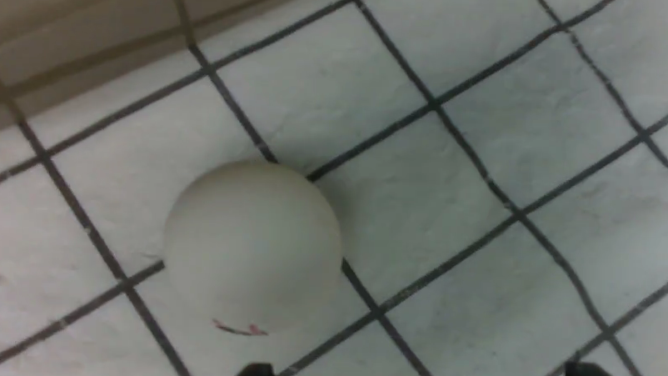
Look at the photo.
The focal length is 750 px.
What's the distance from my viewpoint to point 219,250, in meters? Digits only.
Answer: 0.168
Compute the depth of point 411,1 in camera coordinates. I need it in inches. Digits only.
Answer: 8.9
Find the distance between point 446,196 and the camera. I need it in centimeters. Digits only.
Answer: 20.5
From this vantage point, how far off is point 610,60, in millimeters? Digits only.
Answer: 224
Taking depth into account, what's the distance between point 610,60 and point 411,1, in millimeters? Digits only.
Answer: 63
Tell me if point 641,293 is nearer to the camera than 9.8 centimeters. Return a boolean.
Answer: false
